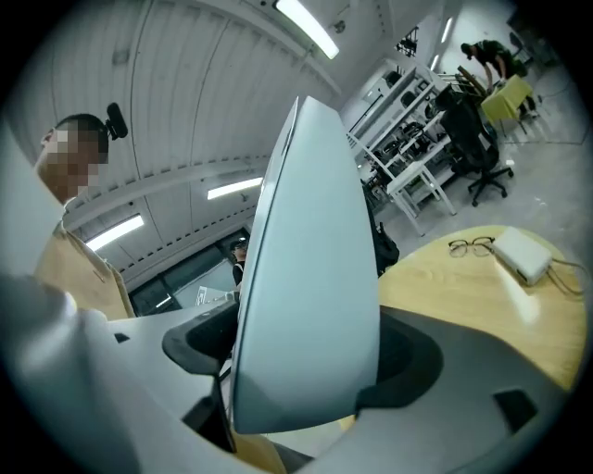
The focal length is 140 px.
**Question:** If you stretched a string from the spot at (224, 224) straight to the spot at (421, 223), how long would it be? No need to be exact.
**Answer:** roughly 434 cm

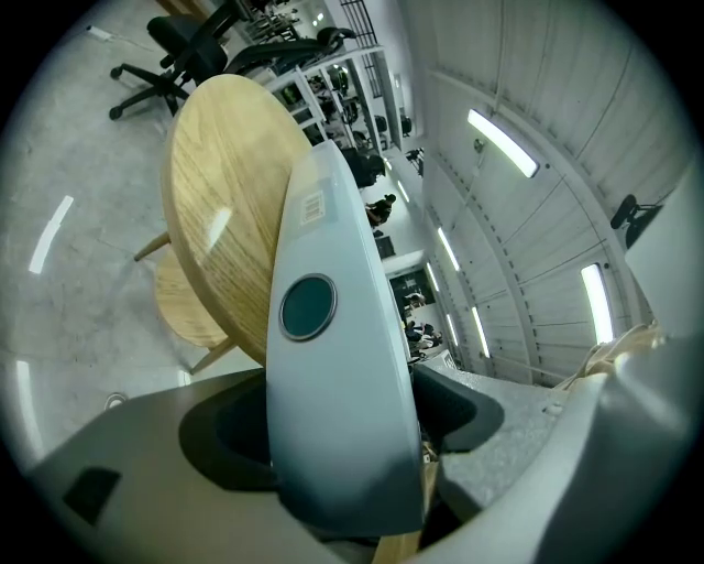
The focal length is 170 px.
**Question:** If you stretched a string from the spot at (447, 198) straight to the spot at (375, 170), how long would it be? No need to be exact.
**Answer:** roughly 282 cm

